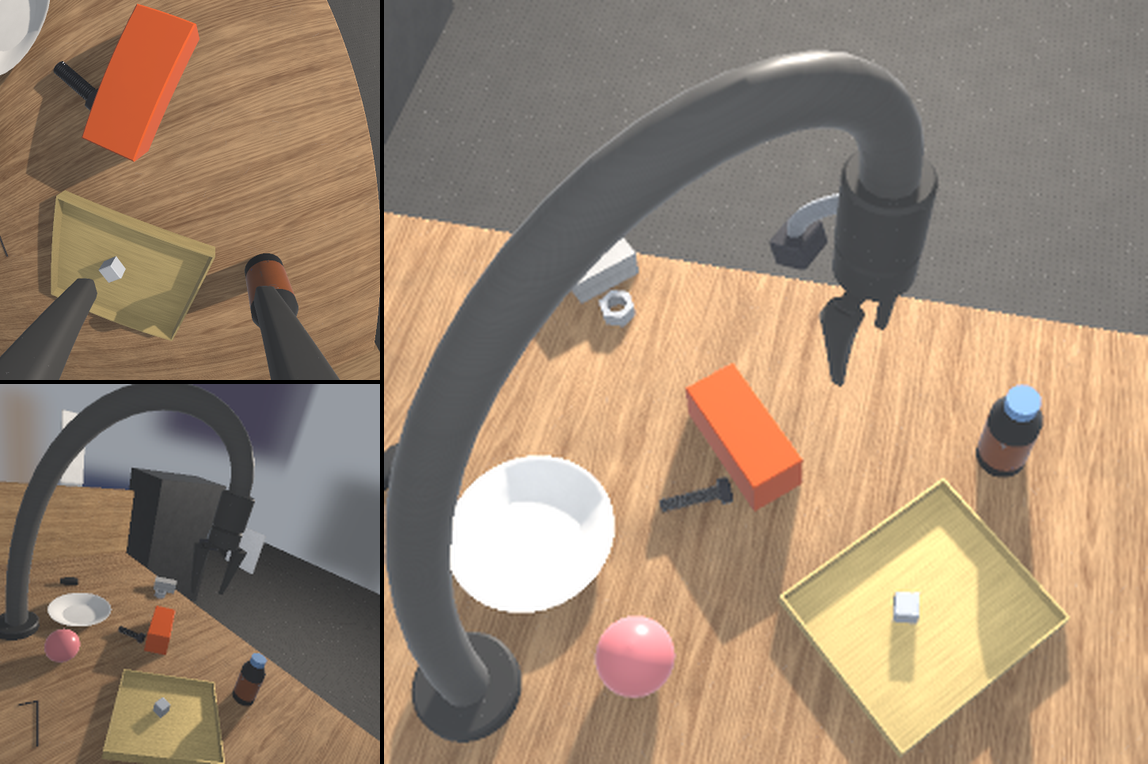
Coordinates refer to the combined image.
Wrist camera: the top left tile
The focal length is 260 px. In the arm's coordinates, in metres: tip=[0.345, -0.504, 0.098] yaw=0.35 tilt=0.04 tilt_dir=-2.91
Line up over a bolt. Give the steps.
Bolt: pixel (76, 83)
Where the gripper would land: (199, 167)
Gap right in the picture ≈ -0.123 m
Gap up in the picture ≈ 0.090 m
Picture right, in the arm's axes = (cos(yaw), sin(yaw)) = (cos(0.35), sin(0.35)) = (0.939, 0.343)
Picture up, in the arm's axes = (-sin(yaw), cos(yaw)) = (-0.343, 0.939)
Move = gap right * picture right + gap up * picture up = -0.123 * (0.939, 0.343) + 0.090 * (-0.343, 0.939) = (-0.146, 0.042) m
New position = tip + move = (0.345, -0.504) + (-0.146, 0.042) = (0.199, -0.462) m
Distance to move = sqrt((-0.146)^2 + 0.042^2) = 0.152 m
Lined up to begin with (within 0.02 m)? 0.152 >= 0.02, so no
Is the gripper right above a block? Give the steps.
Block: pixel (140, 82)
Where the gripper would land: (199, 167)
Gap right in the picture ≈ -0.045 m
Gap up in the picture ≈ 0.083 m
Picture right, in the arm's axes = (cos(yaw), sin(yaw)) = (cos(0.35), sin(0.35)) = (0.939, 0.343)
Picture up, in the arm's axes = (-sin(yaw), cos(yaw)) = (-0.343, 0.939)
Move = gap right * picture right + gap up * picture up = -0.045 * (0.939, 0.343) + 0.083 * (-0.343, 0.939) = (-0.071, 0.063) m
New position = tip + move = (0.345, -0.504) + (-0.071, 0.063) = (0.274, -0.441) m
Distance to move = sqrt((-0.071)^2 + 0.063^2) = 0.095 m
Lined up (within 0.02 m)? 0.095 >= 0.02, so no
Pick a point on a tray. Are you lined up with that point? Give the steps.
Tray: pixel (145, 259)
Where the gripper would land: (199, 167)
Gap right in the picture ≈ -0.064 m
Gap up in the picture ≈ -0.114 m
Picture right, in the arm's axes = (cos(yaw), sin(yaw)) = (cos(0.35), sin(0.35)) = (0.939, 0.343)
Picture up, in the arm's axes = (-sin(yaw), cos(yaw)) = (-0.343, 0.939)
Move = gap right * picture right + gap up * picture up = -0.064 * (0.939, 0.343) + (-0.114) * (-0.343, 0.939) = (-0.021, -0.129) m
New position = tip + move = (0.345, -0.504) + (-0.021, -0.129) = (0.324, -0.633) m
Distance to move = sqrt((-0.021)^2 + (-0.129)^2) = 0.131 m
Lined up (within 0.02 m)? 0.131 >= 0.02, so no
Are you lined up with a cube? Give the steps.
Cube: pixel (111, 269)
Where the gripper would land: (199, 167)
Gap right in the picture ≈ -0.100 m
Gap up in the picture ≈ -0.119 m
Picture right, in the arm's axes = (cos(yaw), sin(yaw)) = (cos(0.35), sin(0.35)) = (0.939, 0.343)
Picture up, in the arm's axes = (-sin(yaw), cos(yaw)) = (-0.343, 0.939)
Move = gap right * picture right + gap up * picture up = -0.100 * (0.939, 0.343) + (-0.119) * (-0.343, 0.939) = (-0.053, -0.146) m
New position = tip + move = (0.345, -0.504) + (-0.053, -0.146) = (0.292, -0.650) m
Distance to move = sqrt((-0.053)^2 + (-0.146)^2) = 0.155 m
Lined up (within 0.02 m)? 0.155 >= 0.02, so no
